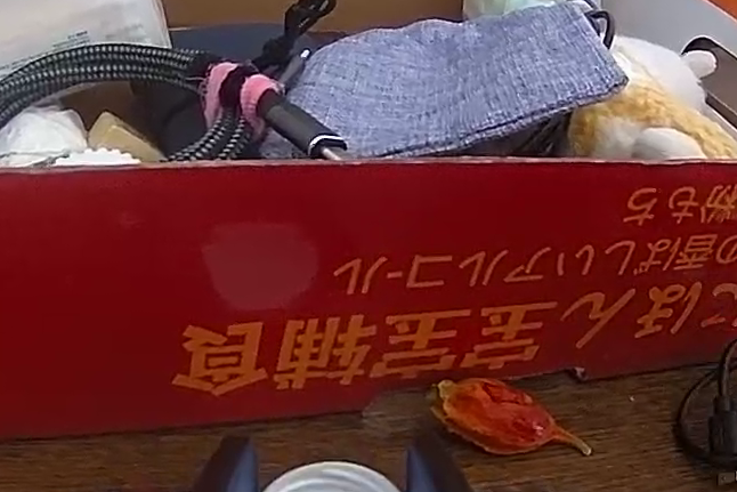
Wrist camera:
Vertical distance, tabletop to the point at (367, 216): 6.1 centimetres
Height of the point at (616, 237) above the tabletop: 5.2 centimetres
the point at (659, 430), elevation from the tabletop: 0.0 centimetres
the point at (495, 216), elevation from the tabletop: 6.0 centimetres
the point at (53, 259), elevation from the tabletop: 5.4 centimetres
